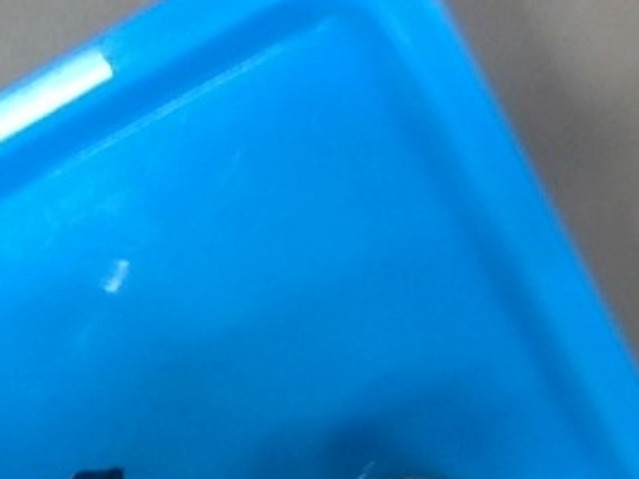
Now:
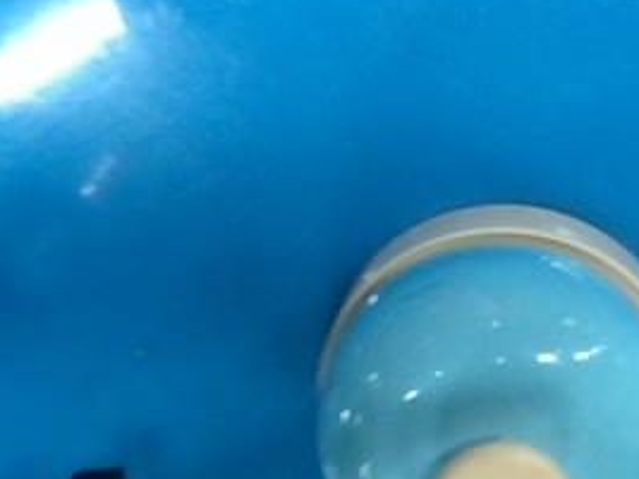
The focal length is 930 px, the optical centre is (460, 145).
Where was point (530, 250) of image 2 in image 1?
out of view
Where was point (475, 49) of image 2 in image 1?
[397, 400]
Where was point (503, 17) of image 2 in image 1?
[413, 385]
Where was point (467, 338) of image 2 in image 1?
out of view
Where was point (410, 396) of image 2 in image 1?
out of view
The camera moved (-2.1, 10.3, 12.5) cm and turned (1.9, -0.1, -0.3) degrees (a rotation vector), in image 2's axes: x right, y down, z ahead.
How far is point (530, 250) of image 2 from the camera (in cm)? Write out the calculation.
Same point in image 1: out of view, so can't triangulate
Depth by eye: about 14.7 cm
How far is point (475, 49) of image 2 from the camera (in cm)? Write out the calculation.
Same point in image 1: (397, 400)
Lens distortion: small
Corrected for the turn = (397, 400) rotated by (-1.9, 0.1, 0.3) degrees = (397, 433)
Shift in y = 433 - 49 = 384 px
Pixels from centre = 433 - 145 = 288 px
Depth = (focal length * move down - pixels from centre * move ahead) / shift = (930 * 10.3 - 288 * 12.5) / 384 = (9579 - 3600) / 384 = 5979 / 384 = 15.6 cm
